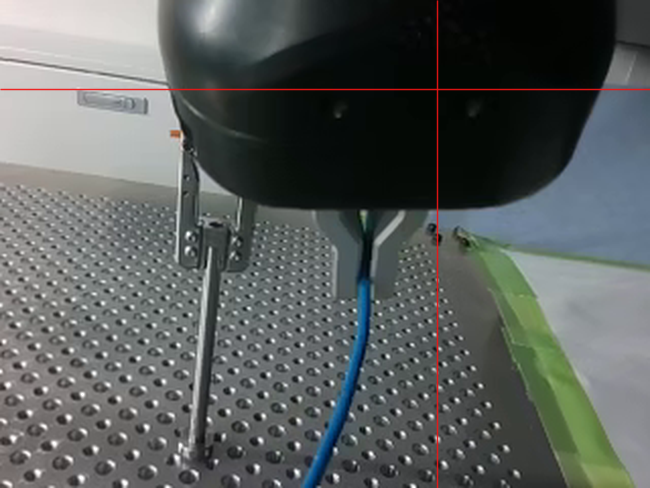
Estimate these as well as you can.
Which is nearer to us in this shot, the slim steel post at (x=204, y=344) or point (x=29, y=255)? The slim steel post at (x=204, y=344).
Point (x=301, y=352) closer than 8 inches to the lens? No.
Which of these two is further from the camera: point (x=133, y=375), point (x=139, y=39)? Point (x=139, y=39).
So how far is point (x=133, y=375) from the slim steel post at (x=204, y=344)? 3.9 inches.
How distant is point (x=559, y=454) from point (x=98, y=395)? 10.3 inches.
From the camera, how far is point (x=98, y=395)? 13.3 inches.
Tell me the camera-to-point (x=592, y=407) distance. 16.0 inches.
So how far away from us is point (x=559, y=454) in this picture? 13.9 inches.
